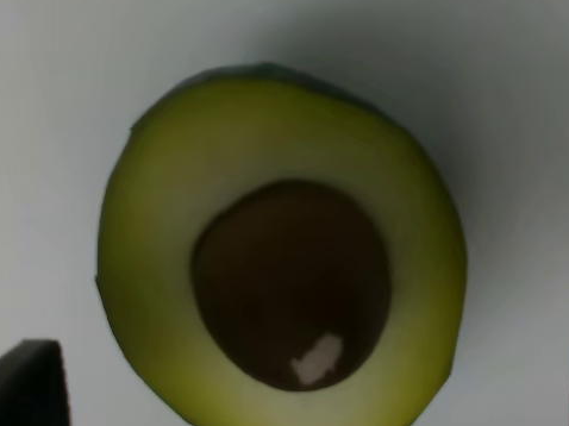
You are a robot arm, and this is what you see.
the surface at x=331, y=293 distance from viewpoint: 12 cm
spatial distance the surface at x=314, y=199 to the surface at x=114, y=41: 7 cm
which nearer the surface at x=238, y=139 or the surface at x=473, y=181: the surface at x=238, y=139
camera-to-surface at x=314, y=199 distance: 12 cm
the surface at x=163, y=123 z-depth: 13 cm
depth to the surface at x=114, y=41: 17 cm
